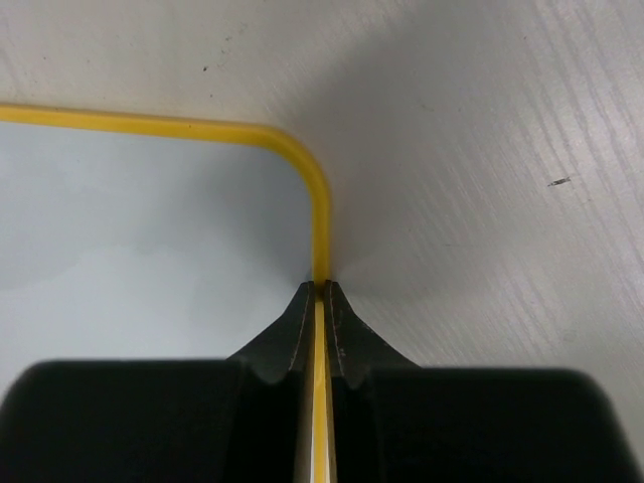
[request] is the camera less than 27 centimeters away from the surface at (x=119, y=176)
Return a boolean.
[reply] True
[request] is the camera less than 12 centimeters away from the whiteboard @ (x=131, y=231)
Return a boolean.
[reply] False
[request] is the camera less than 8.6 centimeters away from the surface at (x=24, y=278)
Return a boolean.
[reply] False
[request] is the camera less than 24 centimeters away from the surface at (x=600, y=168)
Return a boolean.
[reply] True
